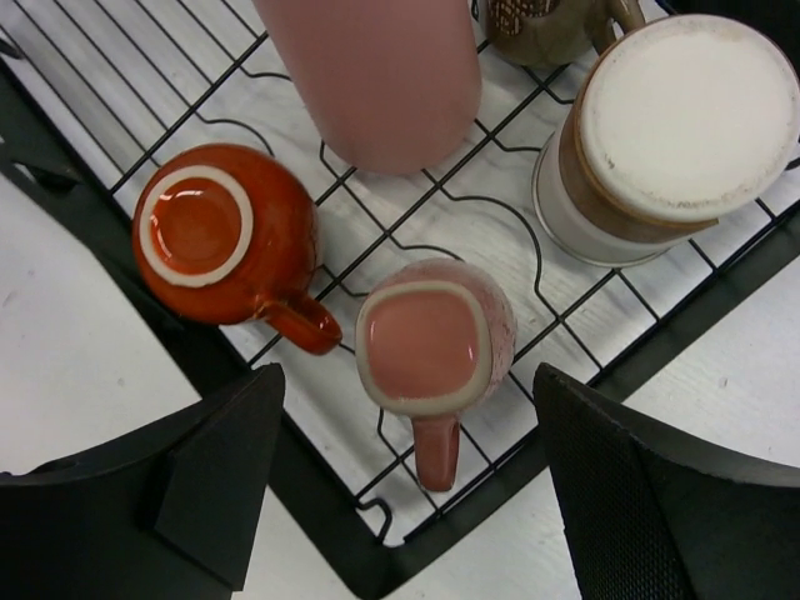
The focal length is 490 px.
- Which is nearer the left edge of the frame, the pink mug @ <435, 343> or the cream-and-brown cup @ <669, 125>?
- the pink mug
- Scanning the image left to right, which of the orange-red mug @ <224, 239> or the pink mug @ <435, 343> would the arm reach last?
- the pink mug
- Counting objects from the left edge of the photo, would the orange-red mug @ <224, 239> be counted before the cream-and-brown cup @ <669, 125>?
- yes
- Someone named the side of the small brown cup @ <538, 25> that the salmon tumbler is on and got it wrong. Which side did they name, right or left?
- right
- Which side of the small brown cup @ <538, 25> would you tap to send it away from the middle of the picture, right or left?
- left
